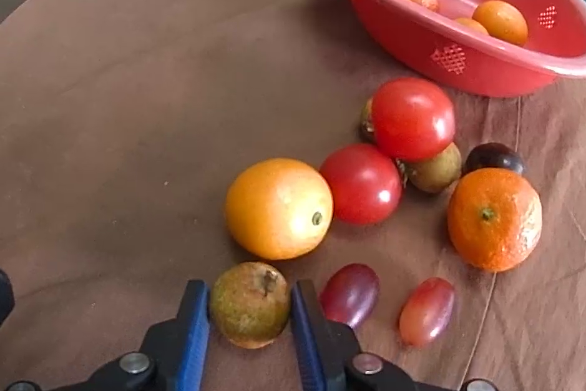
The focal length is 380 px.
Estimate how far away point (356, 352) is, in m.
0.085
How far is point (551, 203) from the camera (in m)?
0.149
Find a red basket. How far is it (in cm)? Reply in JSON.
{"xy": [553, 62], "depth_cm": 11.9}
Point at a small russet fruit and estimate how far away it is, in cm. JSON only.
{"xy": [250, 304], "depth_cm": 11.0}
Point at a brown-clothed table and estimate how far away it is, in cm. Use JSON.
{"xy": [98, 111], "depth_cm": 18.9}
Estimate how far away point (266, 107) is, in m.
0.185
